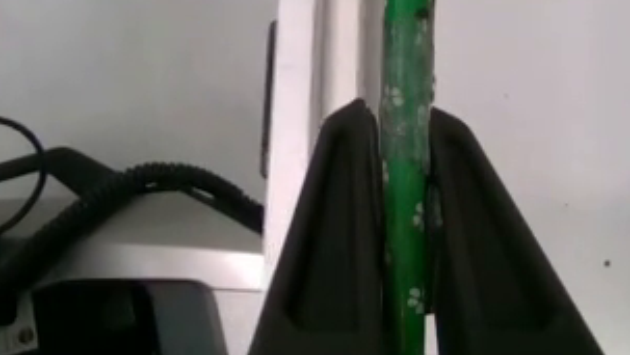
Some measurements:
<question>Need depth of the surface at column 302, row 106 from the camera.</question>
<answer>about 28.6 centimeters</answer>
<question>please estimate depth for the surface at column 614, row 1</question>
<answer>about 45.3 centimeters</answer>
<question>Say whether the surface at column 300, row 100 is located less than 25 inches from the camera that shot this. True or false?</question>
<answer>true</answer>
